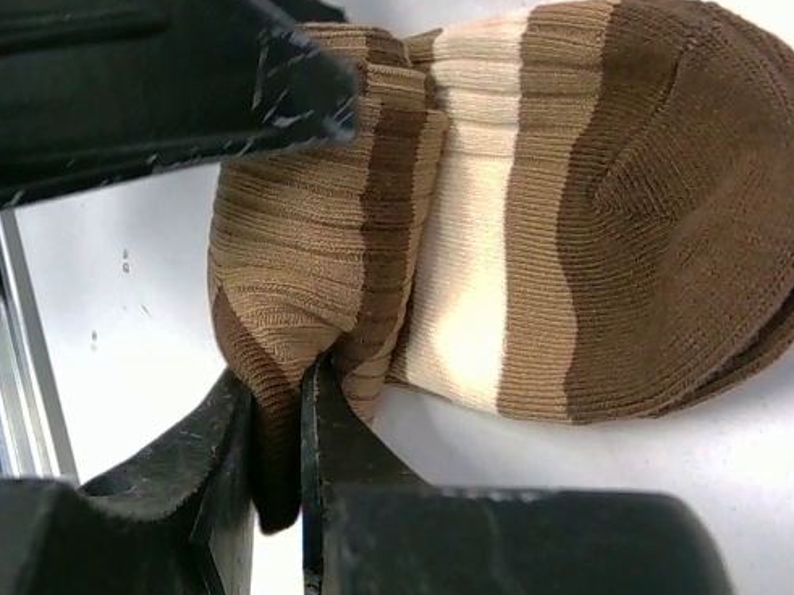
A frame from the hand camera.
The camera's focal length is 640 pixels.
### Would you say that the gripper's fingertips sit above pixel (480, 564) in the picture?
yes

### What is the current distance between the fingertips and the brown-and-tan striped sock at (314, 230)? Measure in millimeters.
41 mm

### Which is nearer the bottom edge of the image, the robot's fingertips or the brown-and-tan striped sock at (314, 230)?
the robot's fingertips

